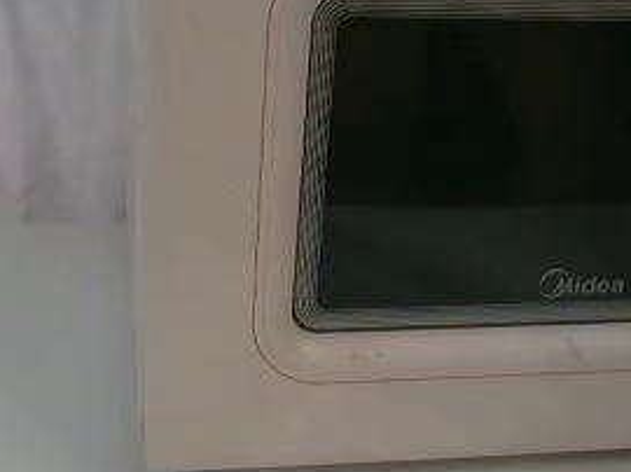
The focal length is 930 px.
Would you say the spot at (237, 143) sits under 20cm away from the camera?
no
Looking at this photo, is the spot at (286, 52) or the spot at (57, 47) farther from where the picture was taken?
the spot at (57, 47)
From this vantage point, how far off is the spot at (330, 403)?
35.5cm
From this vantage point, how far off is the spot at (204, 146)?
30.3cm
